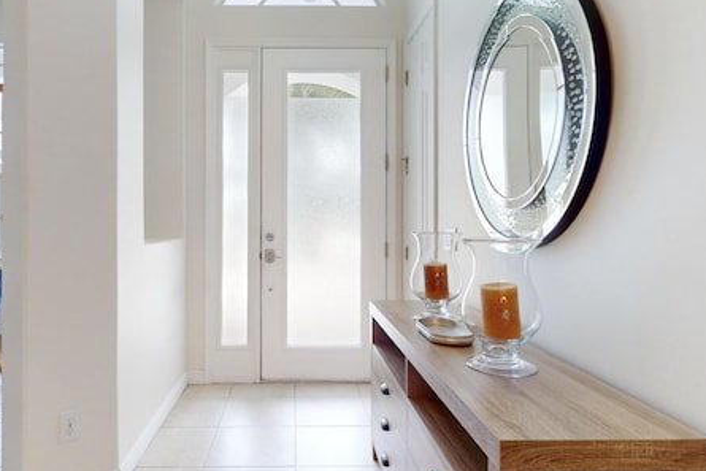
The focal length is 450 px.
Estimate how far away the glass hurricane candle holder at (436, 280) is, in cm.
170.4
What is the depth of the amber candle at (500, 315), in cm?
112.8
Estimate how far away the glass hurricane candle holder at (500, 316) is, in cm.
114.4
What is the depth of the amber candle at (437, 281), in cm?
167.0
